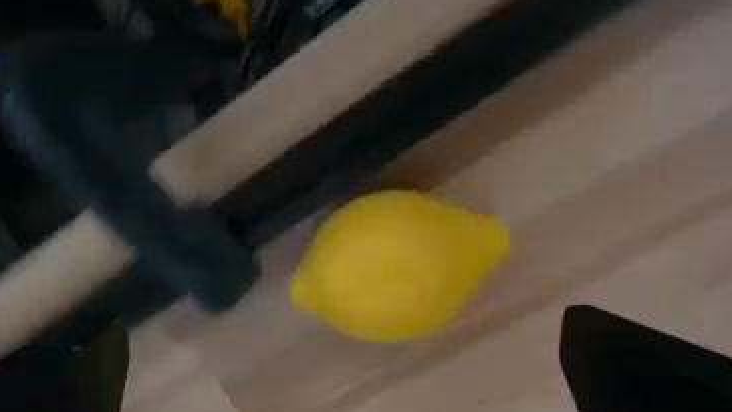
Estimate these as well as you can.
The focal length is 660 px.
The yellow lemon at (400, 263) is approximately 5 centimeters in width.
The dark frame rail at (486, 61) lies at a distance from the yellow lemon at (400, 263) of about 6 centimeters.
The estimated depth of the yellow lemon at (400, 263) from the camera is 17 centimeters.
Along the camera's viewing axis, the dark frame rail at (486, 61) is 17 centimeters out.
